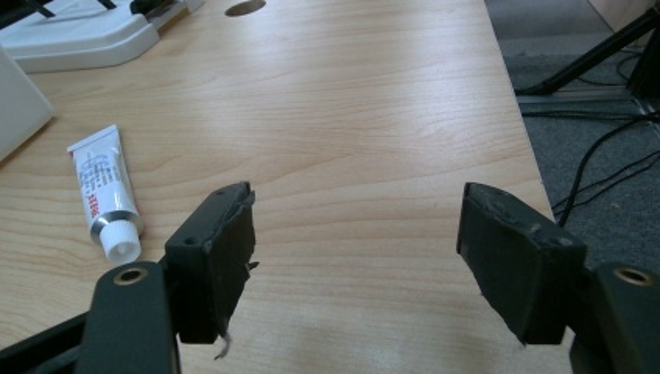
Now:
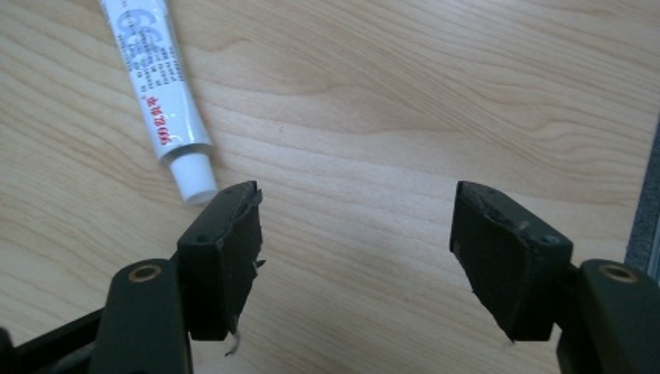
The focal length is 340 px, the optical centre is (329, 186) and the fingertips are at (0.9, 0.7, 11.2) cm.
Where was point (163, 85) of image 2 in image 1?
[103, 185]
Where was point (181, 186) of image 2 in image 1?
[106, 246]
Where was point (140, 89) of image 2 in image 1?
[85, 193]
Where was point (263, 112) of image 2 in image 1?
[189, 193]
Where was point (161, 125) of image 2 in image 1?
[94, 206]
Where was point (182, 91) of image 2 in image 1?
[117, 185]
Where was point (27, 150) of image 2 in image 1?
out of view
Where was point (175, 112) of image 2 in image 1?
[107, 197]
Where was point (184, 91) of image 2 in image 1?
[118, 183]
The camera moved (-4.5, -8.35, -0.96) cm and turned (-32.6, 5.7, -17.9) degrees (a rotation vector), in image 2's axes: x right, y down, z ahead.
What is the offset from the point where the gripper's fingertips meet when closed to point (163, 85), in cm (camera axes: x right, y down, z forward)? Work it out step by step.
Match in image 1: (103, 185)
Lens distortion: small
Without the rotation = (103, 185) rotated by (32.6, -5.7, 17.9) degrees = (28, -155)
Shift in y = -155 - 85 = -240 px
Pixels from centre = -155 - 186 = -341 px
Depth = (focal length × move down - pixels from centre × move ahead) / shift = (340 × (-8.35) - (-341) × (-0.96)) / (-240) = (-2839 - 327.36) / (-240) = -3166.36 / (-240) = 13.2 cm
Right of the camera = (x - centre x) × depth / focal length = (163 - 329) × 13.2 / 340 = -6.4 cm
Down from the camera = (y - centre y) × depth / focal length = (85 - 186) × 13.2 / 340 = -3.9 cm
Offset = (right, down, depth) - fingertips = (-6.4, -3.9, 13.2) - (0.9, 0.7, 11.2) = (-7.3, -4.6, 2.0) cm
Would closing now pinch that exact spot? no
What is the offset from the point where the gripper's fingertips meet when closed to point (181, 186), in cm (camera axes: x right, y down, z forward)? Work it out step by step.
Match in image 1: (106, 246)
Lens distortion: small
Without the rotation = (106, 246) rotated by (32.6, -5.7, 17.9) degrees = (43, -55)
Shift in y = -55 - 186 = -241 px
Pixels from centre = -55 - 186 = -241 px
Depth = (focal length × move down - pixels from centre × move ahead) / shift = (340 × (-8.35) - (-241) × (-0.96)) / (-241) = (-2839 - 231.36) / (-241) = -3070.36 / (-241) = 12.7 cm
Right of the camera = (x - centre x) × depth / focal length = (181 - 329) × 12.7 / 340 = -5.5 cm
Down from the camera = (y - centre y) × depth / focal length = (186 - 186) × 12.7 / 340 = 0.0 cm
Offset = (right, down, depth) - fingertips = (-5.5, 0.0, 12.7) - (0.9, 0.7, 11.2) = (-6.4, -0.7, 1.5) cm
Would closing now pinch that exact spot? no
